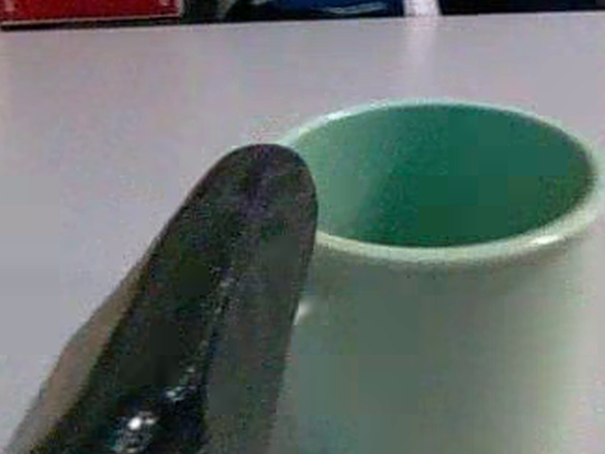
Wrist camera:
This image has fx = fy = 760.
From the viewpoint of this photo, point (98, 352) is 2.6 in away.
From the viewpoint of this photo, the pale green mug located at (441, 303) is 6.2 in away.
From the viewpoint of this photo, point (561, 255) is 6.0 in away.
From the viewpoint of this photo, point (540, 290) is 6.0 in away.
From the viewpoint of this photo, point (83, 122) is 17.4 in away.
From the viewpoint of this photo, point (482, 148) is 8.3 in away.
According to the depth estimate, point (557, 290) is 6.2 in from the camera.
